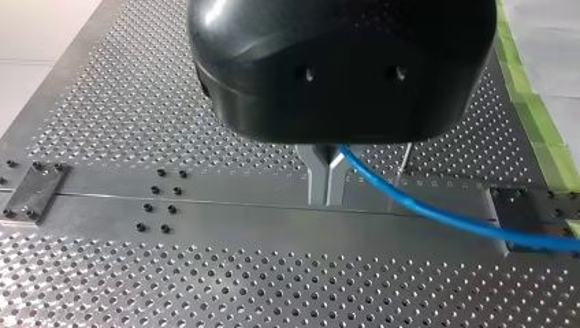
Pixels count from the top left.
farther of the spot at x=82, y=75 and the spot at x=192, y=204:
the spot at x=82, y=75
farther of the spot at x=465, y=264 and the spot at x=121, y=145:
the spot at x=121, y=145
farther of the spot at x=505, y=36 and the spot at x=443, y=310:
the spot at x=505, y=36
